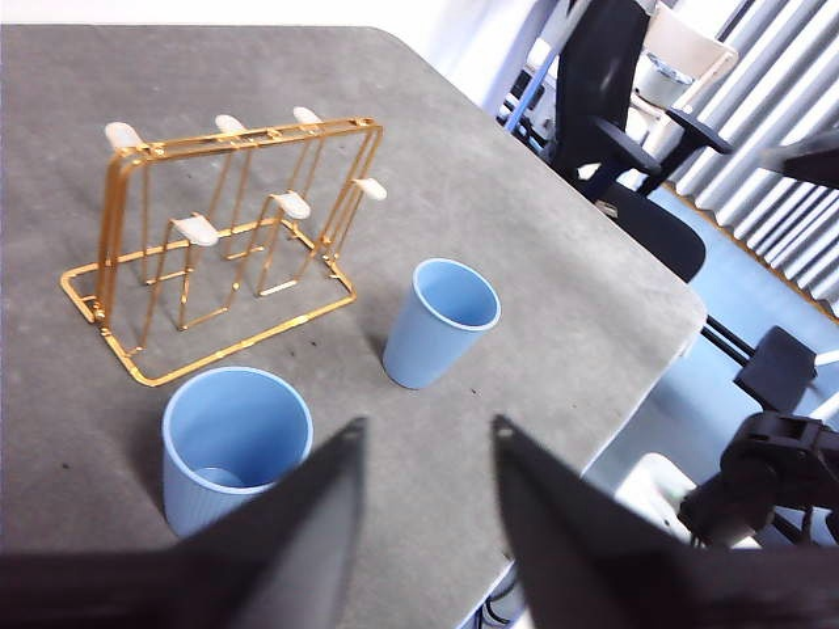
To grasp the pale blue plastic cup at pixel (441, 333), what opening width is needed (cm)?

About 7 cm across.

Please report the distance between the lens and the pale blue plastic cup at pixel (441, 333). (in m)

Estimated at 0.49 m.

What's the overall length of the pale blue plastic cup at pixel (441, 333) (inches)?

Maybe 5 in.

